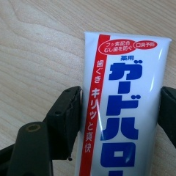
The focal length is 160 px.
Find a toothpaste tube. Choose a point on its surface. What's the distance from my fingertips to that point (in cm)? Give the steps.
Where the fingertips would meet: pixel (119, 97), depth ≈ 11.2 cm
Toothpaste tube: pixel (124, 110), depth ≈ 8.2 cm
Ahead = object depth − fingertip depth = 8.2 − 11.2 = -3.0 cm
Right of the fingertips ≈ 0.0 cm
Down from the fingertips ≈ 0.5 cm
Total distance = √(ahead² + right² + down²) = √((-3.0)² + 0.0² + 0.5²) = 3.0 cm
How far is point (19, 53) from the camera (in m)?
0.12
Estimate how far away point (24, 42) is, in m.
0.12
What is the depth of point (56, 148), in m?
0.07
